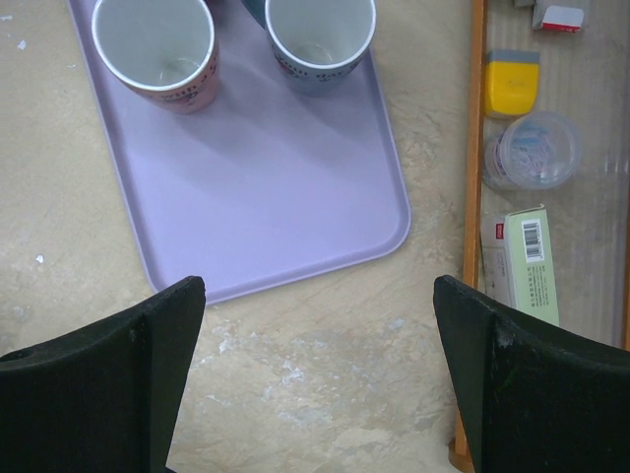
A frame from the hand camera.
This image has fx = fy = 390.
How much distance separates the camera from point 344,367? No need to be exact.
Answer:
0.34 metres
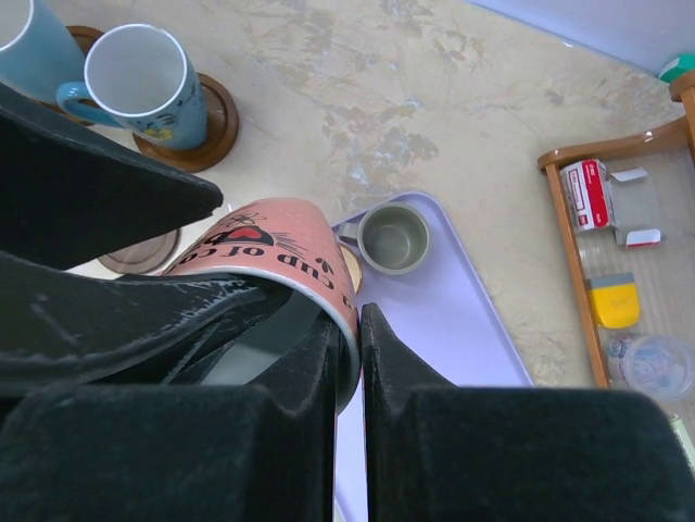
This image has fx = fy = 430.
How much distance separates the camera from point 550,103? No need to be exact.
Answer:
0.47 metres
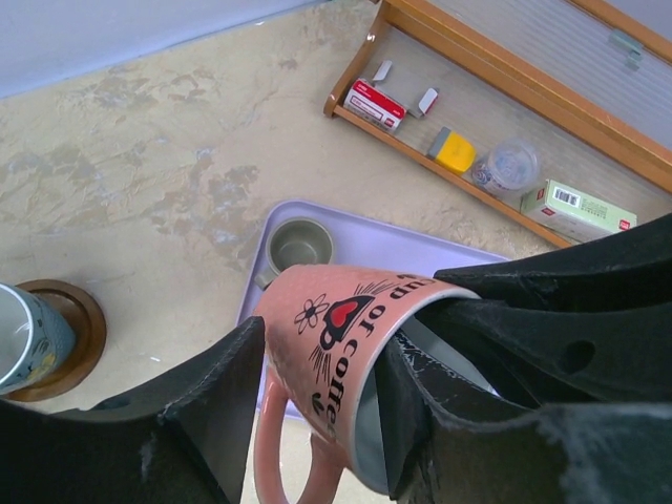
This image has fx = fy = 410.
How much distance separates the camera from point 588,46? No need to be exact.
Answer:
0.40 metres
